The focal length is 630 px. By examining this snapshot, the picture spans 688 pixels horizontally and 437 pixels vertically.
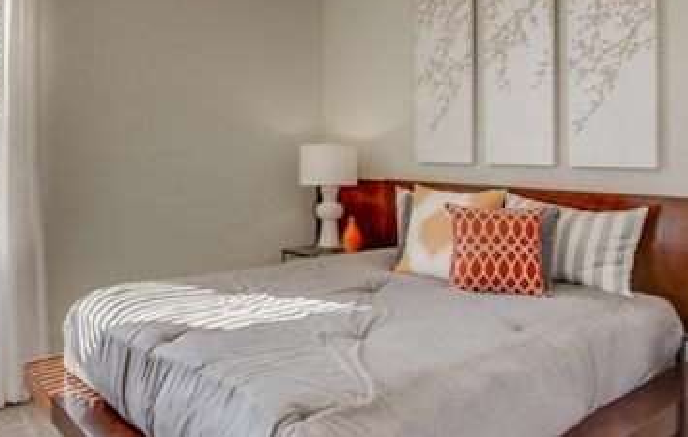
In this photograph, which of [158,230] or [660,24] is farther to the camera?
[158,230]

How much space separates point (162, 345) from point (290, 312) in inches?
18.4

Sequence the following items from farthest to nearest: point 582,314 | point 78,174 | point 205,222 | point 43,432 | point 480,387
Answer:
point 205,222, point 78,174, point 43,432, point 582,314, point 480,387

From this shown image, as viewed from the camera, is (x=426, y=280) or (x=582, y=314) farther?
(x=426, y=280)

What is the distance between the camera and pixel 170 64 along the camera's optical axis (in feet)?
11.6

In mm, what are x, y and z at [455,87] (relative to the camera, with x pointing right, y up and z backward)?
(620, 744, -3556)

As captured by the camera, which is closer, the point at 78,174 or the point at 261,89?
the point at 78,174

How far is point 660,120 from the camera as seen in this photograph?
2.86m

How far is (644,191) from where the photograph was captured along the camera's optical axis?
9.70 feet

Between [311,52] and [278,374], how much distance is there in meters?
3.11

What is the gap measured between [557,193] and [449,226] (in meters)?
0.65

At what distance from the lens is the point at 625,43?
2892 mm

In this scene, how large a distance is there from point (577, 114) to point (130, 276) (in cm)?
250

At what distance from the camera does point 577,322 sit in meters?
2.21

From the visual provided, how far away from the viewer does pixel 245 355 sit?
1732 mm

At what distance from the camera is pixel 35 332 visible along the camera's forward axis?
3.01 m

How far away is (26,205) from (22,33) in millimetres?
830

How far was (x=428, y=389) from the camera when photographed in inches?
63.3

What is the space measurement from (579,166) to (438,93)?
2.97ft

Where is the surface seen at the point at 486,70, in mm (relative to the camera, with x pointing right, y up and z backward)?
(762, 810, -3428)

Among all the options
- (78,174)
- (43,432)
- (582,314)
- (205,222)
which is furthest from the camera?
(205,222)

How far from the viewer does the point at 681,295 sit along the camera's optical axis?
9.35ft

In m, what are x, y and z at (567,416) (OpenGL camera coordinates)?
(0.64, -0.57, -1.99)
